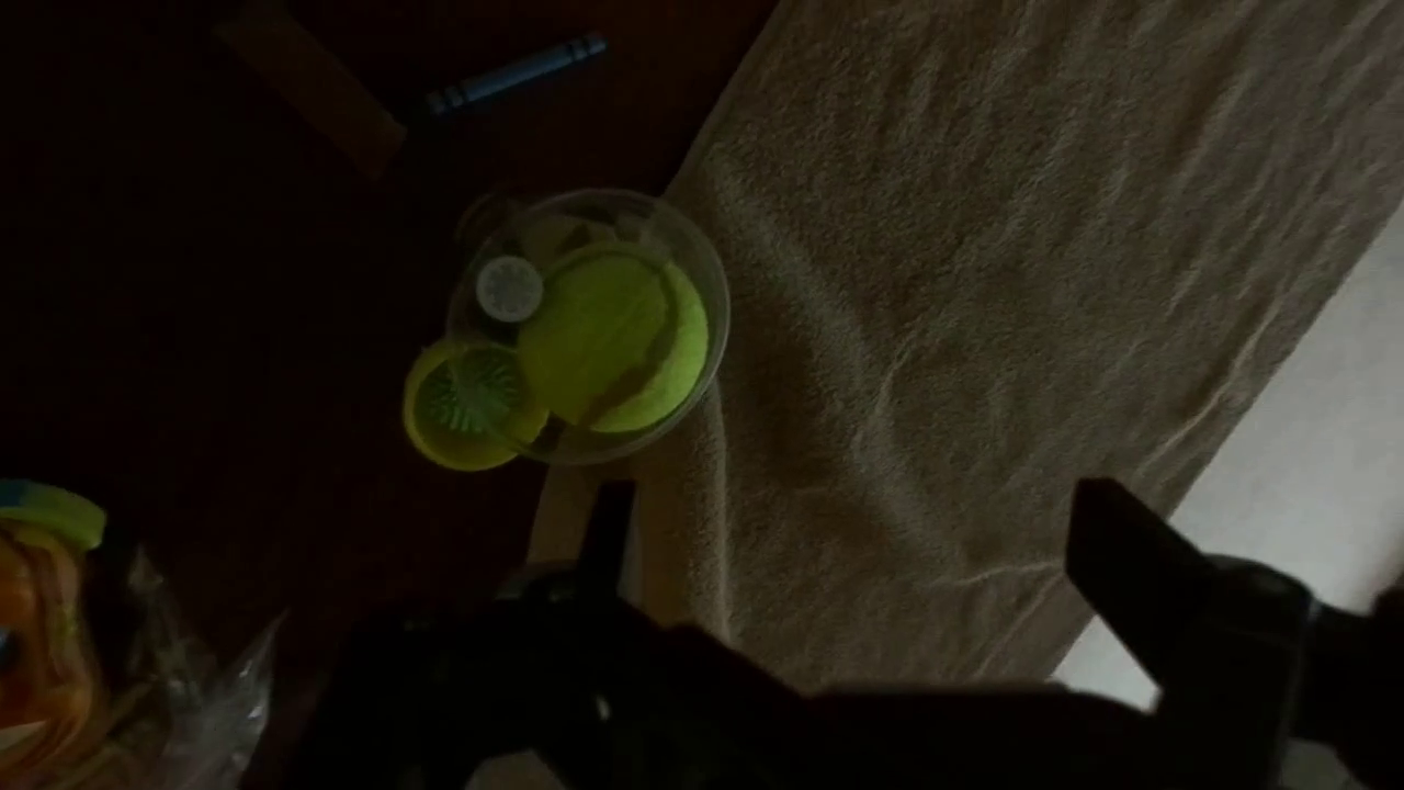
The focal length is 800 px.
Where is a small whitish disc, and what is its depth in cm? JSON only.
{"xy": [509, 289], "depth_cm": 23.4}
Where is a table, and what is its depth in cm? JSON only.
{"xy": [240, 317], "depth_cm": 31.6}
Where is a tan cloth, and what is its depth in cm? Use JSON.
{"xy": [966, 274], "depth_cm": 46.1}
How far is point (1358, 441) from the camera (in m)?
0.78
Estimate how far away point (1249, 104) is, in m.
0.50
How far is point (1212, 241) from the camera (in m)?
0.54
